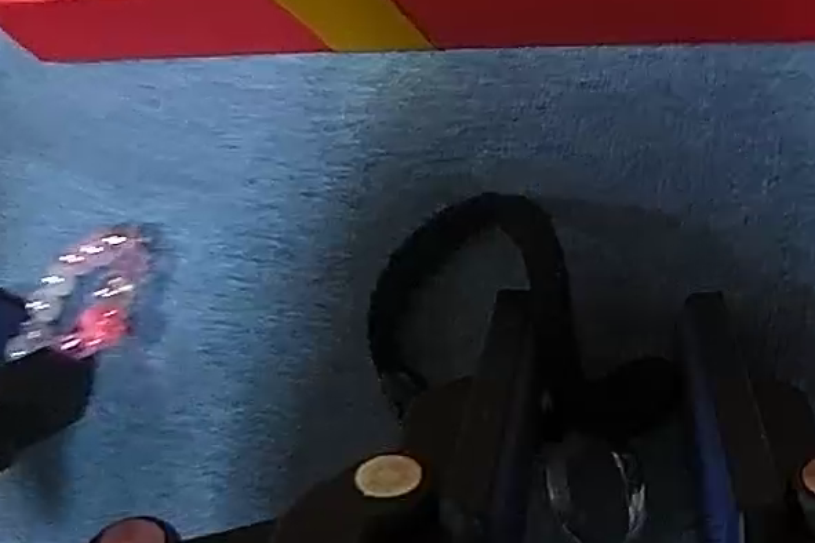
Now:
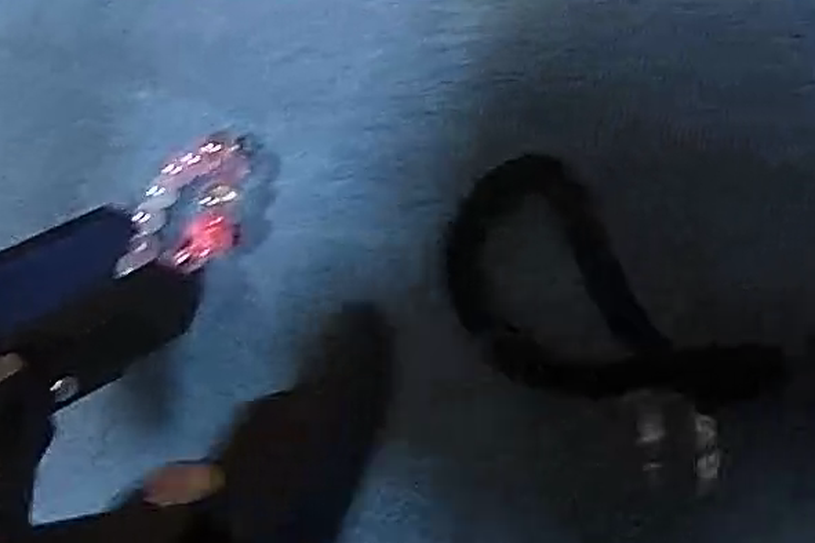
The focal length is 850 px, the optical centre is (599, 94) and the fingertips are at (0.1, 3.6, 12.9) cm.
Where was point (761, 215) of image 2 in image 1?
[650, 293]
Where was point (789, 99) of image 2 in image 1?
[678, 176]
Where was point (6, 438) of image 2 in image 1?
out of view
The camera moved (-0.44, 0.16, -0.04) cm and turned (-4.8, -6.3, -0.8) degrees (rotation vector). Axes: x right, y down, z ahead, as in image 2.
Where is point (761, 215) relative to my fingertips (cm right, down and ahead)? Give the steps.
Same point in image 1: (650, 293)
Lens distortion: too large to triangulate
Depth by eye ≈ 13.7 cm
Right of the camera = (x - centre x) × depth / focal length = (761 - 599) × 13.7 / 850 = 2.6 cm
Down from the camera = (y - centre y) × depth / focal length = (215 - 94) × 13.7 / 850 = 2.0 cm
Offset = (right, down, depth) - fingertips = (2.6, 2.0, 13.7) - (0.1, 3.6, 12.9) = (2.5, -1.6, 0.8) cm
Between the fingers? maybe
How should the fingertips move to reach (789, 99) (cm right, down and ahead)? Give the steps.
Same point in image 1: (678, 176)
Lens distortion: too large to triangulate
Depth by eye ≈ 14.4 cm
Right of the camera = (x - centre x) × depth / focal length = (789 - 599) × 14.4 / 850 = 3.2 cm
Down from the camera = (y - centre y) × depth / focal length = (99 - 94) × 14.4 / 850 = 0.1 cm
Offset = (right, down, depth) - fingertips = (3.2, 0.1, 14.4) - (0.1, 3.6, 12.9) = (3.1, -3.5, 1.5) cm
Between the fingers? no
